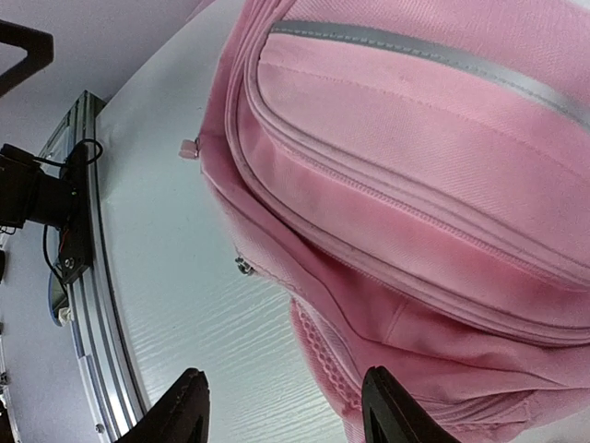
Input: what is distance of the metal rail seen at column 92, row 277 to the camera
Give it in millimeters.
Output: 314 millimetres.
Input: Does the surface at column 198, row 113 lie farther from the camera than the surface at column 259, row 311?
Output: Yes.
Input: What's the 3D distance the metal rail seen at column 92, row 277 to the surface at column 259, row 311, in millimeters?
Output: 224 millimetres.
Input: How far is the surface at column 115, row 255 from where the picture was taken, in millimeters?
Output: 316 millimetres.
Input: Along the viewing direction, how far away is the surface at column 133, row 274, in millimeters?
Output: 294 millimetres.
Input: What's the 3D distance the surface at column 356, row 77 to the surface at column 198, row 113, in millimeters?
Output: 224 millimetres.
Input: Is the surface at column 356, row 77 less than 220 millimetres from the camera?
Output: Yes.
